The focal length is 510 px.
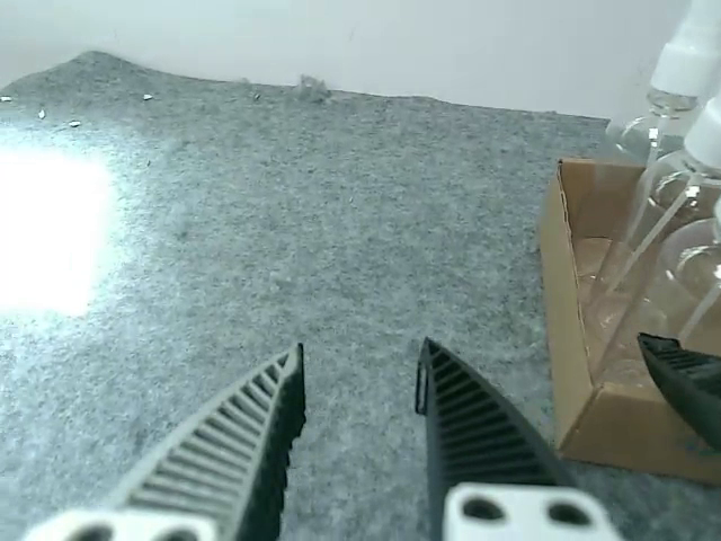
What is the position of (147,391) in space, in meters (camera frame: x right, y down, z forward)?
(-0.100, 0.056, 0.241)

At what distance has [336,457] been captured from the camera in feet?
0.707

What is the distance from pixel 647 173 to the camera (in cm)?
20.3

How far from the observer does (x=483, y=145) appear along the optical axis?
39.1 cm

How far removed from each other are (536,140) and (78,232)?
1.099ft

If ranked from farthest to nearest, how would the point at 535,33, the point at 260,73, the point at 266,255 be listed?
the point at 260,73
the point at 535,33
the point at 266,255

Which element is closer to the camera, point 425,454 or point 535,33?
point 425,454

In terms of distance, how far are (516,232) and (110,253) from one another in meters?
0.251

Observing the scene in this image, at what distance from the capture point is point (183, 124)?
426 millimetres

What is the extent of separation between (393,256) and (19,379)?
20.4 centimetres

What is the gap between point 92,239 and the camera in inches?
12.68

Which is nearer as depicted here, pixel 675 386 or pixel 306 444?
pixel 675 386

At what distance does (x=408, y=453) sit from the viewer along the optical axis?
0.708 ft

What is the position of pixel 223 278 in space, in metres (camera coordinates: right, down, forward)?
(-0.078, 0.003, 0.294)

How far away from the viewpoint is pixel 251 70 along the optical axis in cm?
47.3

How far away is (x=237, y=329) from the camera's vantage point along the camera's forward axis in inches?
10.49

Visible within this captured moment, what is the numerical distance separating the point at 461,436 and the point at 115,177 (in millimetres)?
356
